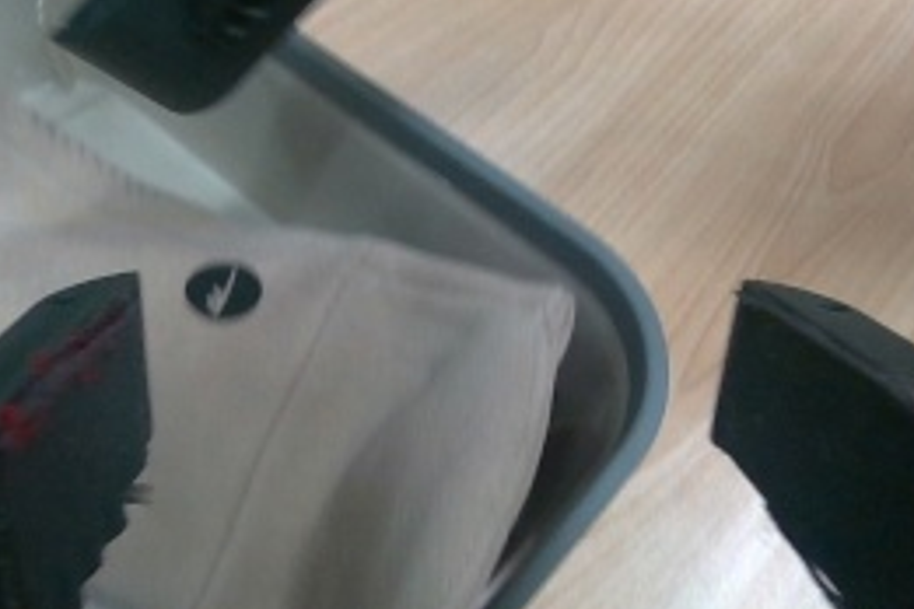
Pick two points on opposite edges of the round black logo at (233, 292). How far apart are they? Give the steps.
Actual span ≈ 1.5 cm
Opposite edges: (187, 292), (260, 292)
Apparent span = 260 - 187 = 73 px
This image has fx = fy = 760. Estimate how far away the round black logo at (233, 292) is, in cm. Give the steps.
Distance from the camera = focal length * actual span / apparent span = 760 * 1.5 / 73 = 15.6 cm
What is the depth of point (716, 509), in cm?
22.8
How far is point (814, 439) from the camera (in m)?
0.08
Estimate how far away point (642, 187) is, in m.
0.29
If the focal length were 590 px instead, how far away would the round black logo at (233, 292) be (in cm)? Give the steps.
Distance from the camera = focal length * actual span / apparent span = 590 * 1.5 / 73 = 12.1 cm
